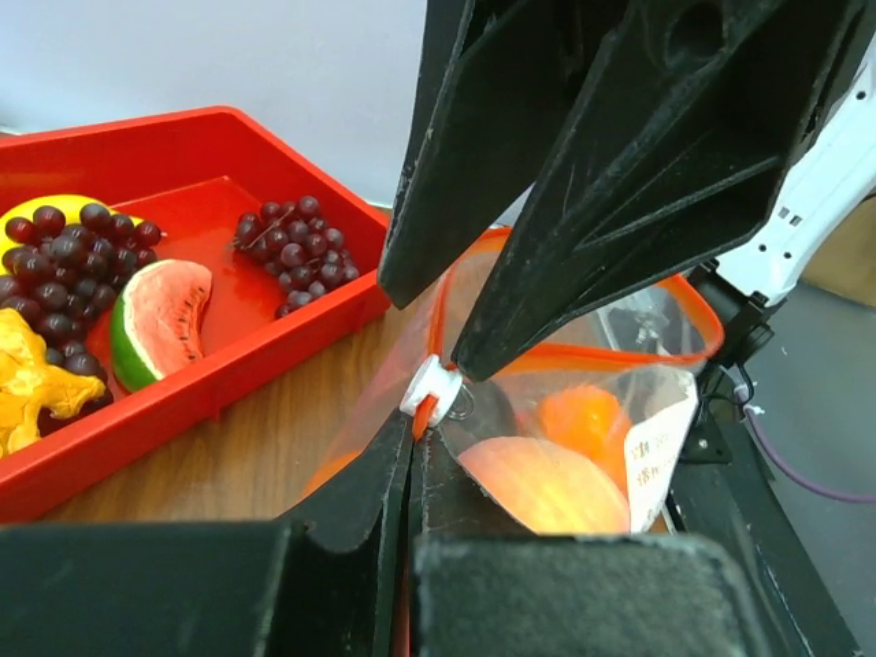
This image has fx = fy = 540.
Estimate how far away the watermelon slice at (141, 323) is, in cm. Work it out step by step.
True size ~ 6.0 cm
Endpoints: (112, 319), (197, 331)
Apparent size = sqrt((197 - 112)**2 + (331 - 319)**2) = 86 px
Distance from the camera = focal length * true size / apparent size = 540 * 6.0 / 86 = 37.7 cm
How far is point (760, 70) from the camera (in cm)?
9.7
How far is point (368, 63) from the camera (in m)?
0.590
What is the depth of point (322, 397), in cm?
42.9
